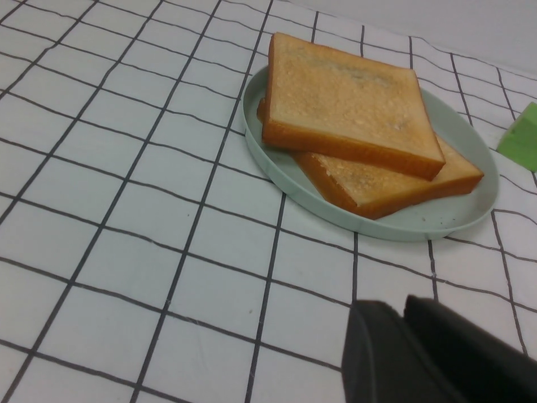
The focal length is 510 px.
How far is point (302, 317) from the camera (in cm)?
25.5
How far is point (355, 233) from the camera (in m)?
0.306
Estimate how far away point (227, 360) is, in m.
0.230
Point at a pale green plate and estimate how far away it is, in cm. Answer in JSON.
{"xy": [432, 219], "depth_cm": 32.6}
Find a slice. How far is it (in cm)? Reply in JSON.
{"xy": [344, 102], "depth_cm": 33.8}
